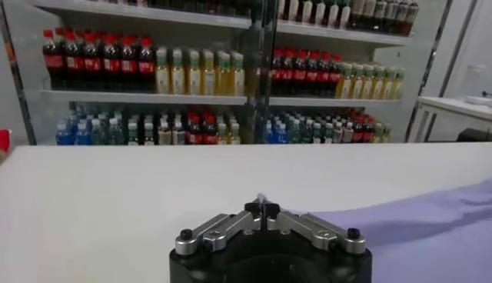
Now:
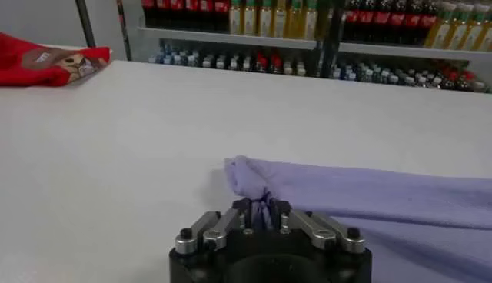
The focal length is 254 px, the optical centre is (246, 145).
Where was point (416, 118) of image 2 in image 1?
[393, 178]
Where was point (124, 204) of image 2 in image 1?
out of view
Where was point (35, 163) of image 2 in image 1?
out of view
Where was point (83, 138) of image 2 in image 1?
out of view
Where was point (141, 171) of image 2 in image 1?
out of view
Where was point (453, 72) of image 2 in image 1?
[358, 116]
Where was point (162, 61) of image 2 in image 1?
[76, 127]
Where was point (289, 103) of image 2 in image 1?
[272, 180]
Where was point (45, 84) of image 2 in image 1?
out of view
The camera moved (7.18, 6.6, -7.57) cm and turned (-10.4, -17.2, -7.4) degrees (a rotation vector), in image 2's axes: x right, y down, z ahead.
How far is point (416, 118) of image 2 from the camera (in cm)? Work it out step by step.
In image 1: (393, 178)
Lens distortion: small
Without the rotation = (393, 178) rotated by (10.4, 17.2, 7.4) degrees = (512, 163)
Parallax in x = 512 − 416 = 96 px
Pixels from centre = 512 − 246 = 266 px
Depth = (focal length × move right − pixels from centre × move ahead) / parallax = (254 × 7.18 − 266 × (-7.57)) / 96 = (1823.72 − (-2013.62)) / 96 = 3837.34 / 96 = 40.0 cm
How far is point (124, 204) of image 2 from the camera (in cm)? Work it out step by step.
In image 1: out of view, so can't triangulate
Estimated depth ≈ 24.2 cm
